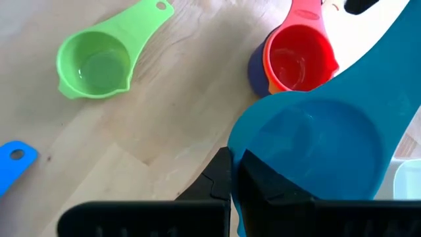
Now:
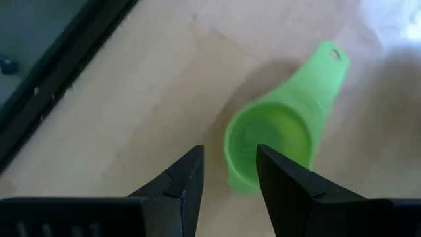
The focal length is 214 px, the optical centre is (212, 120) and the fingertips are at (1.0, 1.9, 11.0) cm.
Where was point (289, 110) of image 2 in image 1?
[114, 39]
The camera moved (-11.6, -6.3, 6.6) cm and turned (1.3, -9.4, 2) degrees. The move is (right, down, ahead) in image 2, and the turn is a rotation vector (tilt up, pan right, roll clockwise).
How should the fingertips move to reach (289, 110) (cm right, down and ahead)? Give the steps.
Same point in image 1: (114, 39)
Lens distortion: small
Without the rotation = (114, 39) rotated by (-1.3, 9.4, -2) degrees = (152, 52)
Parallax in x = 152 - 289 = -137 px
Pixels from centre = 152 - 212 = -60 px
Depth = (focal length · move right - pixels from centre · move ahead) / parallax = (214 · (-11.6) - (-60) · 6.6) / (-137) = (-2482.4 - (-396)) / (-137) = -2086.4 / (-137) = 15.2 cm
Right of the camera = (x - centre x) · depth / focal length = (289 - 212) · 15.2 / 214 = 5.5 cm
Down from the camera = (y - centre y) · depth / focal length = (110 - 120) · 15.2 / 214 = -0.7 cm
Offset = (right, down, depth) - fingertips = (5.5, -0.7, 15.2) - (1.0, 1.9, 11.0) = (4.5, -2.6, 4.2) cm
Would closing now pinch that exact spot? no
